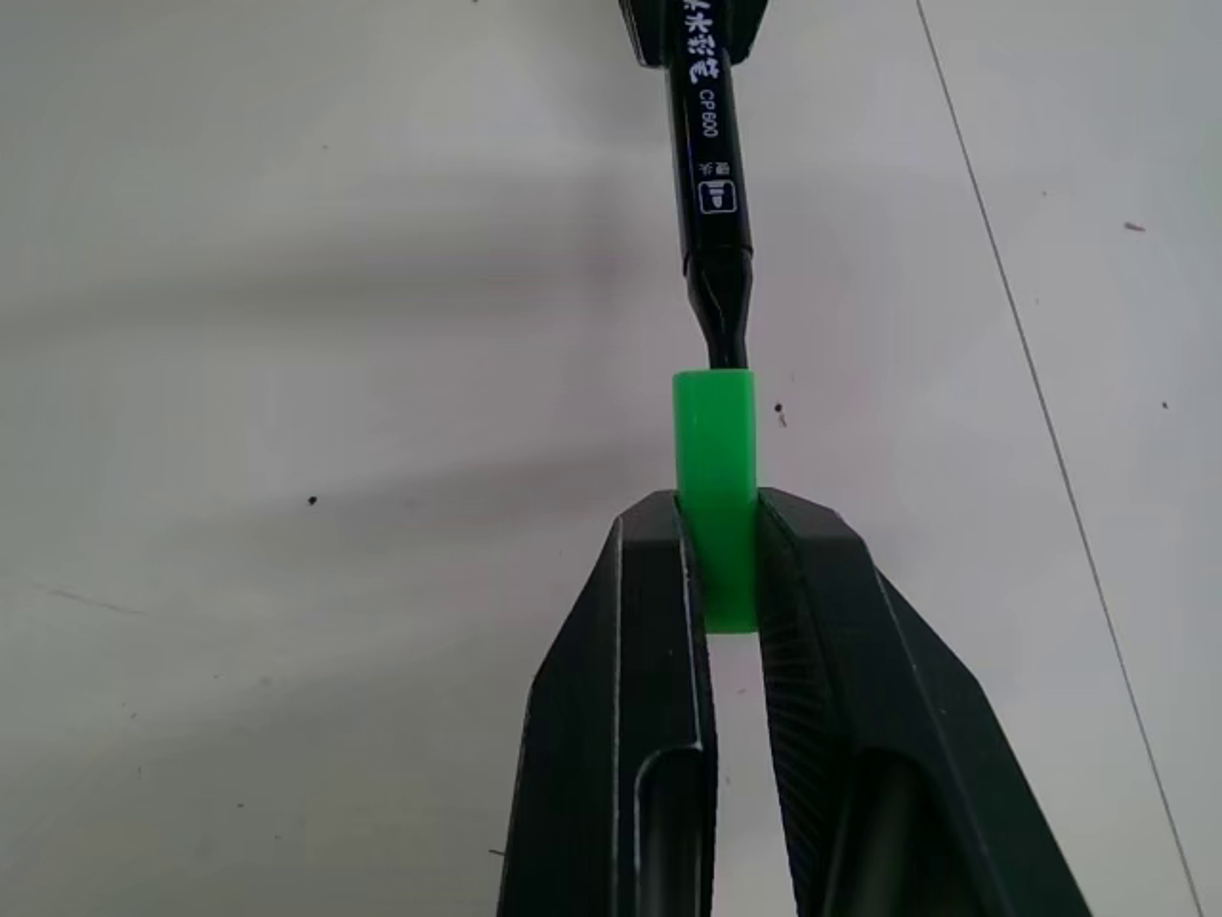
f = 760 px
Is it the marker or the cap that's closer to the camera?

The cap.

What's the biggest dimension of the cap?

33 mm.

